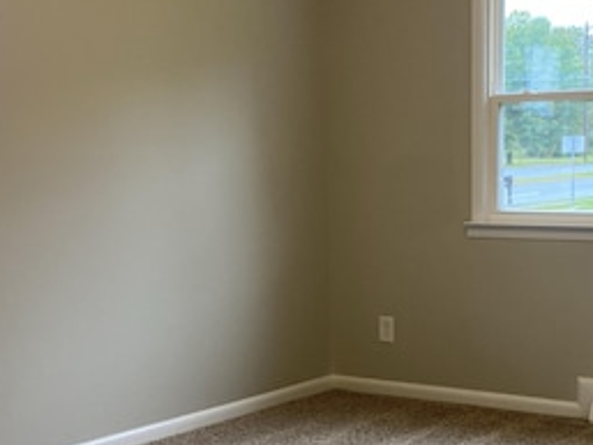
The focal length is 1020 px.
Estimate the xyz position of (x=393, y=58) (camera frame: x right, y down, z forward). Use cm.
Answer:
(49, -82, 518)

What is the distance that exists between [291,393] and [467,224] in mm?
1252

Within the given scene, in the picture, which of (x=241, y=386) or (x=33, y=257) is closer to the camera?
(x=33, y=257)

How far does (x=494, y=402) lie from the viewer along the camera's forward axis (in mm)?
4902

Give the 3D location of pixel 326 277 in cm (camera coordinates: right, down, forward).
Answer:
(16, 30, 547)

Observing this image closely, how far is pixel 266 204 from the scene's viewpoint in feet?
16.8

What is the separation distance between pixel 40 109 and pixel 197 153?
0.82 m

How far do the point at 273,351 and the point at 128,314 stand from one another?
37.3 inches

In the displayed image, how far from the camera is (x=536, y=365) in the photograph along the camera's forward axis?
4761mm

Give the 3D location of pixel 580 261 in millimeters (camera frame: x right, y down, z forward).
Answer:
(1305, 177, 4598)

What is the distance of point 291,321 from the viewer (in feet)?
17.3

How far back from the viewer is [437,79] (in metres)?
5.02

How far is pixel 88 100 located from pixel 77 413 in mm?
1270

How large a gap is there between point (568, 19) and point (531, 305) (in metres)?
1.33

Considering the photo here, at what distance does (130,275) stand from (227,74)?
107 cm

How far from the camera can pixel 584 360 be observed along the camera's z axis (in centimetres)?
461

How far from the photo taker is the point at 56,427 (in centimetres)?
420

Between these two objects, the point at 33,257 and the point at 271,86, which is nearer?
the point at 33,257

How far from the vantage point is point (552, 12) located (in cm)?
471

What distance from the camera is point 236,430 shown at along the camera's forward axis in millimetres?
4681
